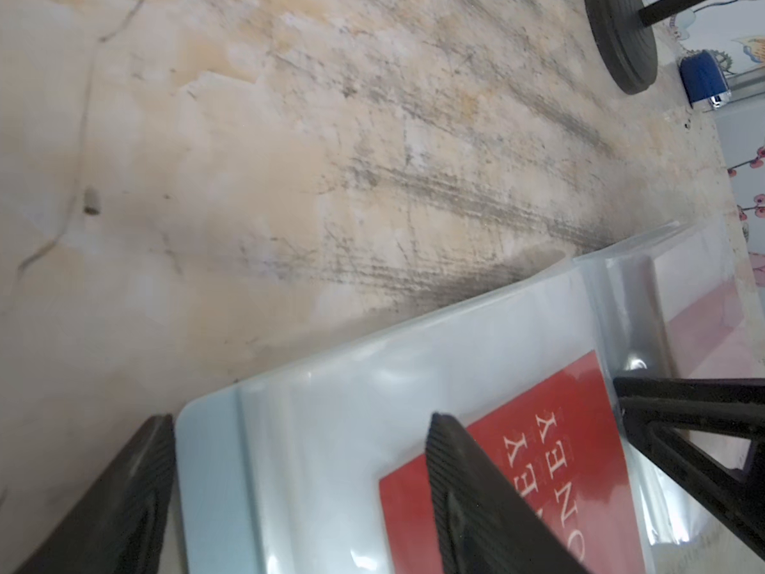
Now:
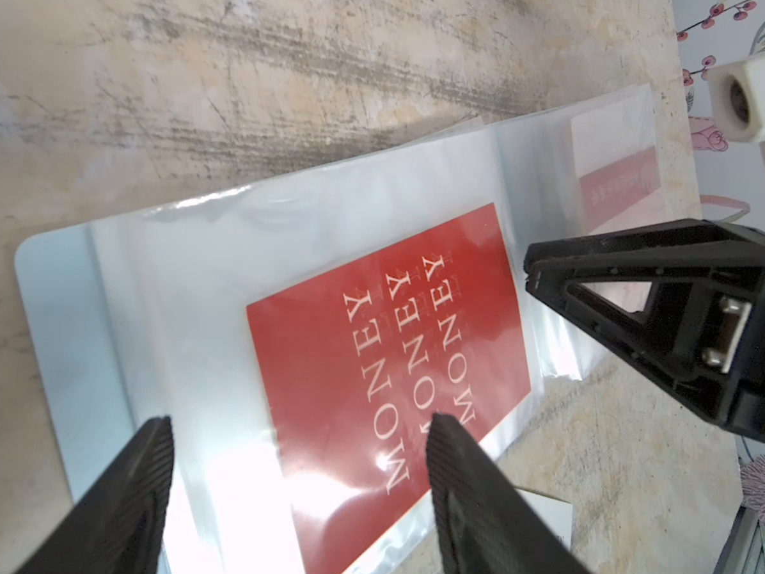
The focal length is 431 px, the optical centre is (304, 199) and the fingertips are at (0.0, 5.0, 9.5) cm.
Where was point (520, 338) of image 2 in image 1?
[630, 502]
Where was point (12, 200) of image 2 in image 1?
[269, 331]
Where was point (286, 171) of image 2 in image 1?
[433, 312]
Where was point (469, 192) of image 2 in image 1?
[570, 340]
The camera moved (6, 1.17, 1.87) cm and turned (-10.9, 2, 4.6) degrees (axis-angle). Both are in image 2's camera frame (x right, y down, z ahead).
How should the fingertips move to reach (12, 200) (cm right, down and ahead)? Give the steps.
Match in image 1: (269, 331)
Lens distortion: small
With the camera's turn undone = (269, 331) rotated by (10.9, -2, -4.6) degrees = (263, 248)
Shift in x = 263 - 12 = 251 px
Pixels from centre = 263 - 304 = -41 px
Depth = (focal length × move right - pixels from centre × move ahead) / shift = (431 × 6 - (-41) × 1.87) / 251 = (2586 - (-76.67)) / 251 = 2662.67 / 251 = 10.6 cm
Right of the camera = (x - centre x) × depth / focal length = (12 - 304) × 10.6 / 431 = -7.2 cm
Down from the camera = (y - centre y) × depth / focal length = (200 - 199) × 10.6 / 431 = 0.0 cm
Offset = (right, down, depth) - fingertips = (-7.2, 0.0, 10.6) - (0.0, 5.0, 9.5) = (-7.2, -5.0, 1.1) cm
Between the fingers? no
